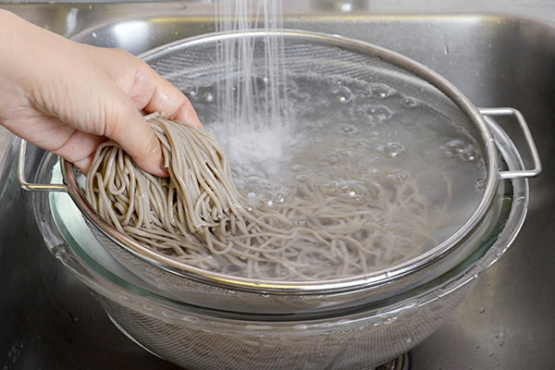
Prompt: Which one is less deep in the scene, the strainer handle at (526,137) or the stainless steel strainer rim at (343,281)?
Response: The stainless steel strainer rim is closer.

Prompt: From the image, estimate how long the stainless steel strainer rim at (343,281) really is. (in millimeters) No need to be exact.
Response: Approximately 221 mm.

